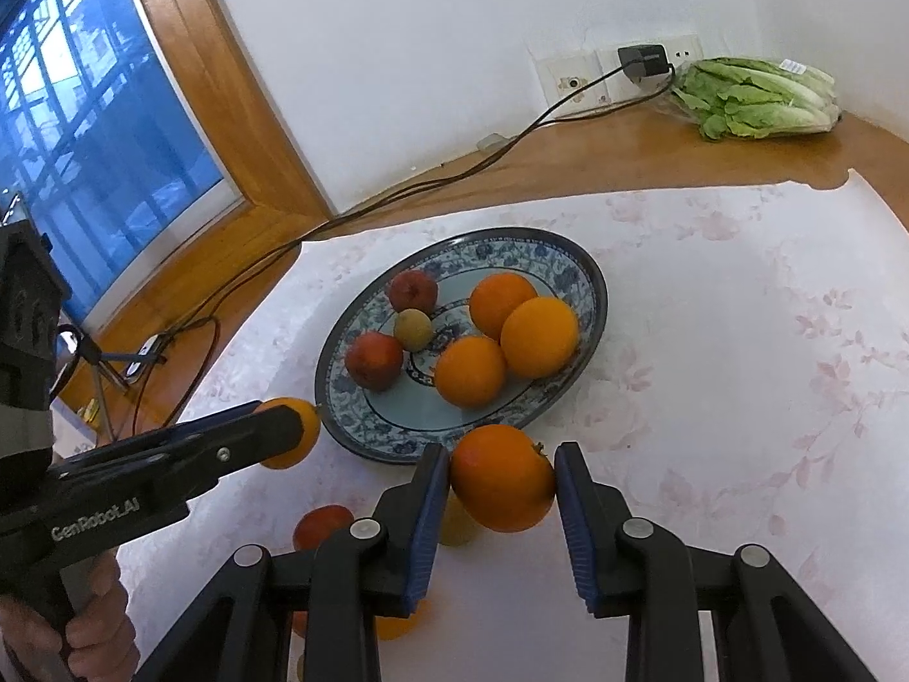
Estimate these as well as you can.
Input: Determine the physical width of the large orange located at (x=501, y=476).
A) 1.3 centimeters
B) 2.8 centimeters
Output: B)
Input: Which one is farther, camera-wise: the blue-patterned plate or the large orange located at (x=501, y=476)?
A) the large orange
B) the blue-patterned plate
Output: B)
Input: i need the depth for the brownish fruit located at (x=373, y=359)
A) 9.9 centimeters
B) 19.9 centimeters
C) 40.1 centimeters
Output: B)
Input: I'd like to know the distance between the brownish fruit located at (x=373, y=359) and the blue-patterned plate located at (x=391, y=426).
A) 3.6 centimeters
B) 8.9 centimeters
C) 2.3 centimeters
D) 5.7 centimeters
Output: A)
